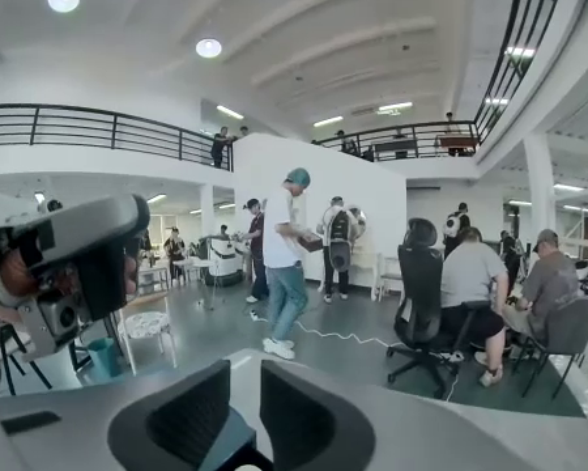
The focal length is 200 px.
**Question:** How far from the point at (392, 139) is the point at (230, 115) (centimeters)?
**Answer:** approx 489.3 cm

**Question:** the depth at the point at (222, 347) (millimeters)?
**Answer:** Estimated at 1653 mm.

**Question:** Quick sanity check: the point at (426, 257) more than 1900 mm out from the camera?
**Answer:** no

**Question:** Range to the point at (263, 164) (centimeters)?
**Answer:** Close to 480.0 cm.

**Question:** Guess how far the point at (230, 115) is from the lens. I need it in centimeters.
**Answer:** I'd say 592.2 cm.

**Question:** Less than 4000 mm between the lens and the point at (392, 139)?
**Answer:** no

